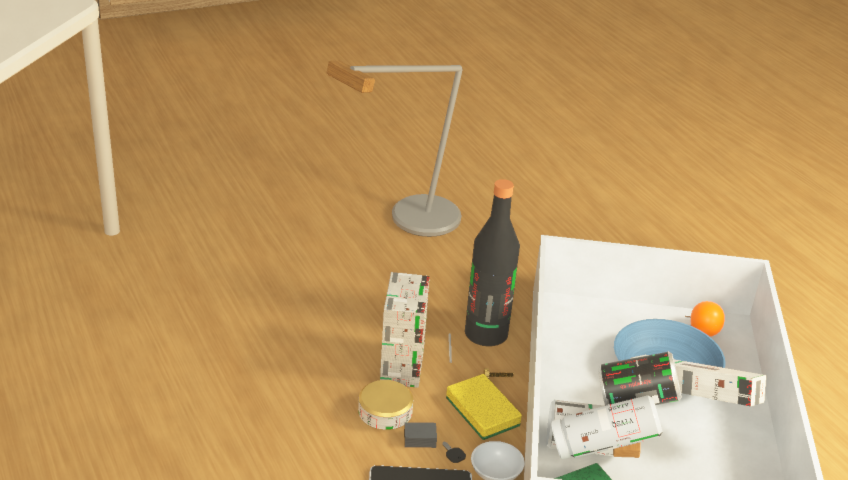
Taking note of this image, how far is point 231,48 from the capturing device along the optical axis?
112.45 inches

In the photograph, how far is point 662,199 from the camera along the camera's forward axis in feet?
7.813

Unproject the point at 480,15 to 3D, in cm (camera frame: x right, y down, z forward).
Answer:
(15.5, -61.6, 312.9)

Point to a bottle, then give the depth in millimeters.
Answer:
[493, 273], 1859 millimeters

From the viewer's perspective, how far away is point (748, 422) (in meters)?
1.822

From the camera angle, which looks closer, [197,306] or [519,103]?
[197,306]

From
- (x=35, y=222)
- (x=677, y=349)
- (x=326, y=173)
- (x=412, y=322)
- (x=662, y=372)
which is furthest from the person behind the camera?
(x=326, y=173)

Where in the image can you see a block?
(420, 435)

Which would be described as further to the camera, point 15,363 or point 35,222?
point 35,222

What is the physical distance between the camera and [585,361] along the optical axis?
1.923 metres

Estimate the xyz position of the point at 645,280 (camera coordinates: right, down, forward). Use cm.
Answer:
(39.7, 7.3, 204.3)

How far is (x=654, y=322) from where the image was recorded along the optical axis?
196.4 centimetres

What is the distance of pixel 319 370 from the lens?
1866mm

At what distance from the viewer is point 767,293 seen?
1949 millimetres

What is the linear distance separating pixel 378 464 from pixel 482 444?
159 mm

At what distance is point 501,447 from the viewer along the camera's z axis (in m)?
1.718

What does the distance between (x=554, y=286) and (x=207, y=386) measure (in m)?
0.653

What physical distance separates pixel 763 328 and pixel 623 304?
25.0 centimetres

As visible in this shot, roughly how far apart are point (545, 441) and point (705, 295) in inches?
18.84
